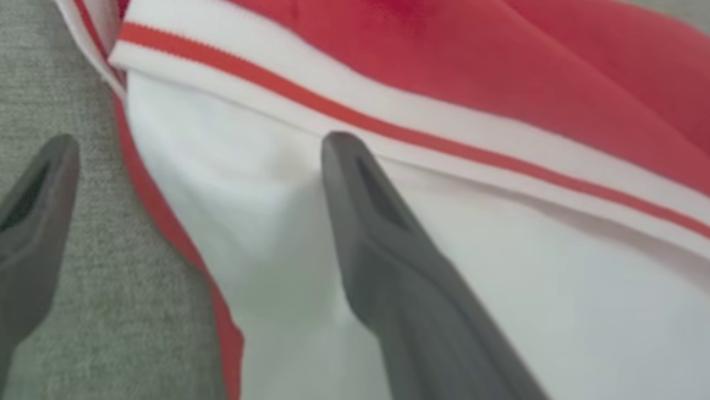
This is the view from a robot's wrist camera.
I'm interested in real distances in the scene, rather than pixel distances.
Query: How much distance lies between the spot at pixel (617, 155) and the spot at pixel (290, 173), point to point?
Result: 7.1cm
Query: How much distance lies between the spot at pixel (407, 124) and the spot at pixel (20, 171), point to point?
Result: 8.2cm
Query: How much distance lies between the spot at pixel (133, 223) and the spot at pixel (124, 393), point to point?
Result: 3.4cm
